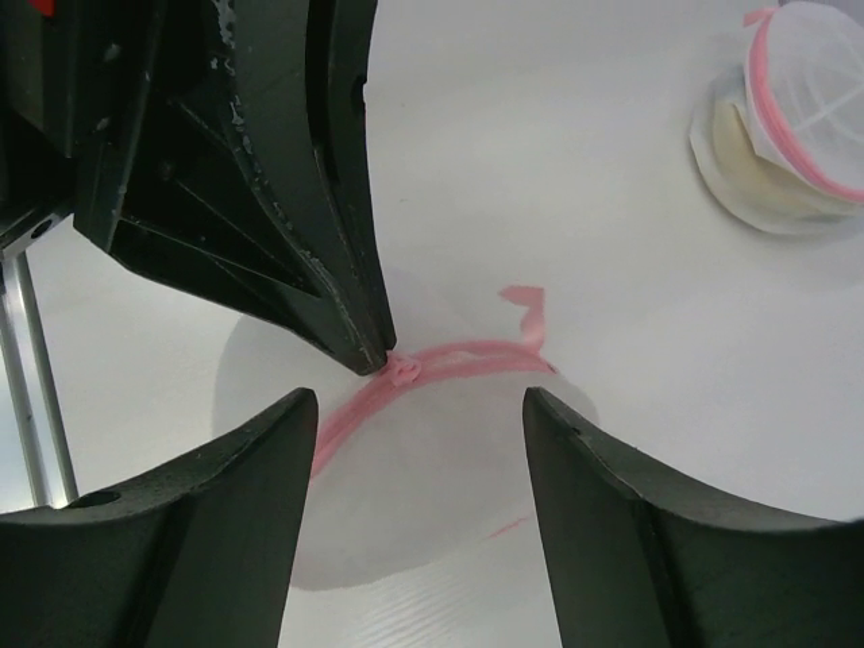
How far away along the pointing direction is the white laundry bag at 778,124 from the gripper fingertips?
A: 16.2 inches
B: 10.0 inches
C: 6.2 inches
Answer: B: 10.0 inches
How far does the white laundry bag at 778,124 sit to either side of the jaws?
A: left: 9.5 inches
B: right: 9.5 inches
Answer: B: right: 9.5 inches
